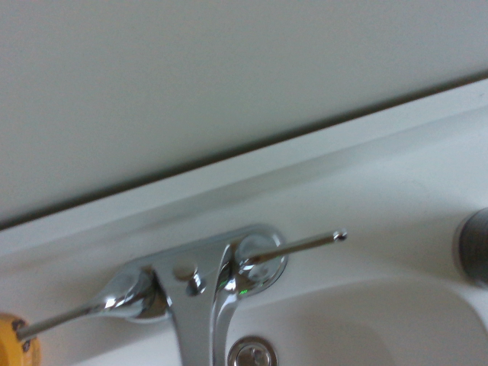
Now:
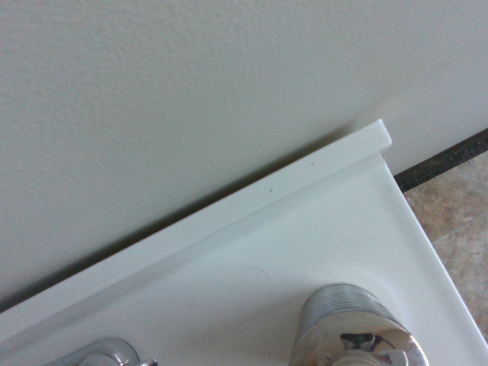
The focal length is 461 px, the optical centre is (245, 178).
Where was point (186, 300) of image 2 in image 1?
[342, 202]
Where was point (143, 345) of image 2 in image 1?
[295, 236]
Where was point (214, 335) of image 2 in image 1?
[366, 239]
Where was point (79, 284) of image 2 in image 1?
[259, 162]
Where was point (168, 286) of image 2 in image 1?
[326, 186]
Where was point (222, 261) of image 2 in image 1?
[383, 172]
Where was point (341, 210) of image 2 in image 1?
out of view
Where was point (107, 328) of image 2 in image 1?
[262, 215]
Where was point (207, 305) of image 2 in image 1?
[362, 210]
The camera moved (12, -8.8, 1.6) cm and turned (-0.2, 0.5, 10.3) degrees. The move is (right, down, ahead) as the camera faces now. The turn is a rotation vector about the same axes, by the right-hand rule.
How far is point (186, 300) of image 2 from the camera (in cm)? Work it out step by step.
In image 1: (342, 202)
Lens distortion: small
Corrected for the turn = (342, 202) rotated by (0.2, -0.5, -10.3) degrees = (340, 183)
Shift in x = 340 - 186 = 154 px
Pixels from centre = 340 - 245 = 95 px
Depth = (focal length × move right - pixels from centre × move ahead) / shift = (461 × 12 - 95 × 1.6) / 154 = (5532 - 152) / 154 = 5380 / 154 = 34.9 cm
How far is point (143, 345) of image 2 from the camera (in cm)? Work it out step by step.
In image 1: (295, 236)
Lens distortion: small
Corrected for the turn = (295, 236) rotated by (0.2, -0.5, -10.3) degrees = (300, 225)
Shift in x = 300 - 143 = 157 px
Pixels from centre = 300 - 245 = 55 px
Depth = (focal length × move right - pixels from centre × move ahead) / shift = (461 × 12 - 55 × 1.6) / 157 = (5532 - 88) / 157 = 5444 / 157 = 34.7 cm
